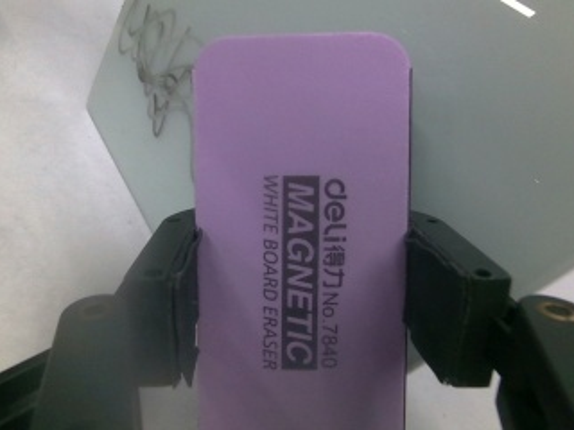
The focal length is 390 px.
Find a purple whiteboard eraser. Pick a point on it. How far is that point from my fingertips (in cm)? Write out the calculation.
Where the fingertips would meet: at (293, 237), depth ~ 11.2 cm
Purple whiteboard eraser: at (302, 95), depth ~ 7.9 cm
Forward = object depth - fingertip depth = 7.9 - 11.2 = -3.3 cm
Right of the fingertips ~ -0.1 cm
Down from the fingertips ~ -3.1 cm
Distance = sqrt(forward**2 + right**2 + down**2) = sqrt((-3.3)**2 + (-0.1)**2 + (-3.1)**2) = 4.5 cm
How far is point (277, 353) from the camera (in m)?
0.079
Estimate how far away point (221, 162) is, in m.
0.082
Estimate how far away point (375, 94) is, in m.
0.077
